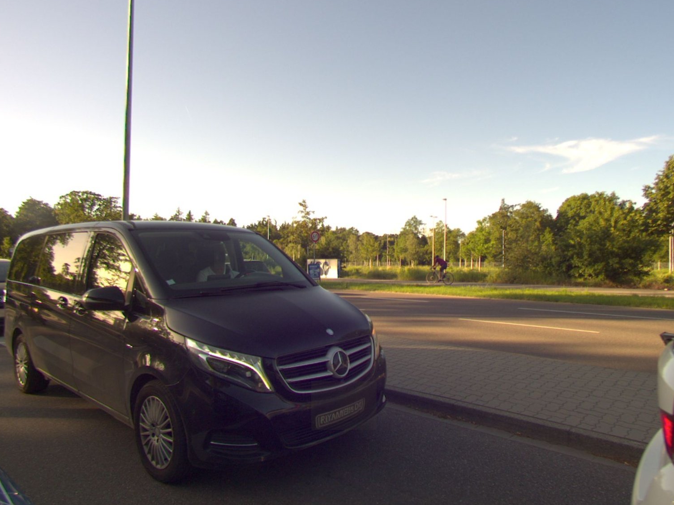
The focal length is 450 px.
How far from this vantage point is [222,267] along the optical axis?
4.83m

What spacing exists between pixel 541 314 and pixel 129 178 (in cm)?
1140

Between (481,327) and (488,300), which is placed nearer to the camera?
(481,327)

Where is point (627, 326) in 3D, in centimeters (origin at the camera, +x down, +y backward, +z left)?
(152, -924, -609)

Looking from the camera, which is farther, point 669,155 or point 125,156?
point 669,155

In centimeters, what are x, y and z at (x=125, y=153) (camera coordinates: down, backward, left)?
(-258, -1212, 567)

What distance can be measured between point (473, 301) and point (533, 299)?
234 centimetres

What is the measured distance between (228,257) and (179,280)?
54.2 inches

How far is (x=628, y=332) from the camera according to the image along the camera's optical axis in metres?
8.40

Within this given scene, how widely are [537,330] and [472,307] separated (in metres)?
4.44

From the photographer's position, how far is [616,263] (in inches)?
844

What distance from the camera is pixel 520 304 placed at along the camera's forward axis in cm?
1479

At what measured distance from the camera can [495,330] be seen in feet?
28.8

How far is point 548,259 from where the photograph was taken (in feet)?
84.1

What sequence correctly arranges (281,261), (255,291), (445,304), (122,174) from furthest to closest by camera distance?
(445,304) → (122,174) → (281,261) → (255,291)

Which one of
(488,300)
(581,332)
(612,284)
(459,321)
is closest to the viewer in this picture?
(581,332)

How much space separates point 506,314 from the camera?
1159cm

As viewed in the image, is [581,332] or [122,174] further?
[122,174]

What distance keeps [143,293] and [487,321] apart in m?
8.09

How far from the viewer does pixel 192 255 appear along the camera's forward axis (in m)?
5.63

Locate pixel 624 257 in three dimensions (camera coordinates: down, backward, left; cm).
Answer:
(24, -2250, -1473)

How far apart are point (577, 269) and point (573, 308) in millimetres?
11423

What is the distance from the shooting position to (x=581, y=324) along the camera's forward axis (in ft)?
31.2
